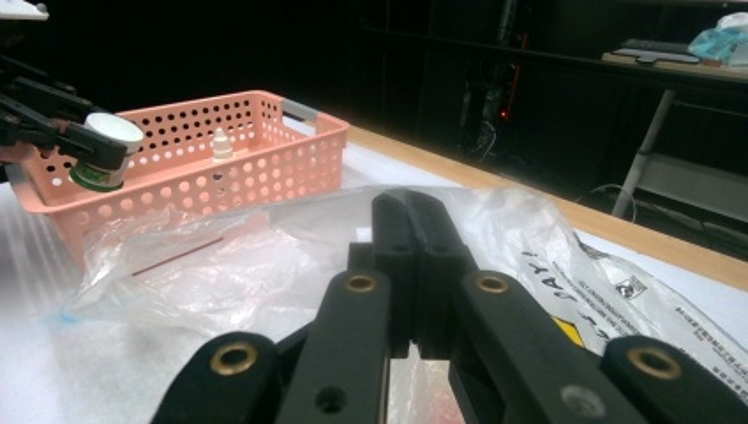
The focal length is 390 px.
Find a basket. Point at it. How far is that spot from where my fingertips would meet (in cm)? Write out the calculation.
Where the fingertips would meet: pixel (403, 234), depth ~ 11.2 cm
Basket: pixel (281, 166), depth ~ 39.0 cm
Forward = object depth - fingertip depth = 39.0 - 11.2 = 27.8 cm
Right of the fingertips ~ -10.2 cm
Down from the fingertips ~ -5.2 cm
Distance = sqrt(forward**2 + right**2 + down**2) = sqrt(27.8**2 + (-10.2)**2 + (-5.2)**2) = 30.1 cm
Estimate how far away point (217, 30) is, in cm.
106.0
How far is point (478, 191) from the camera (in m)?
0.372
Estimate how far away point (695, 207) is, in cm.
137.7
